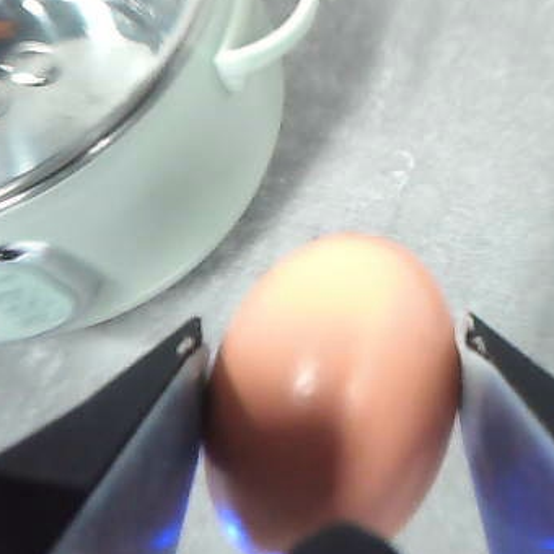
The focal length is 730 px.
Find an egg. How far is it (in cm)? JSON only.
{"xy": [336, 383], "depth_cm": 10.6}
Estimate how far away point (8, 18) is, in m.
0.42
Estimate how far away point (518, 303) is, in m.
0.36
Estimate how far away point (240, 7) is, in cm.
30.1
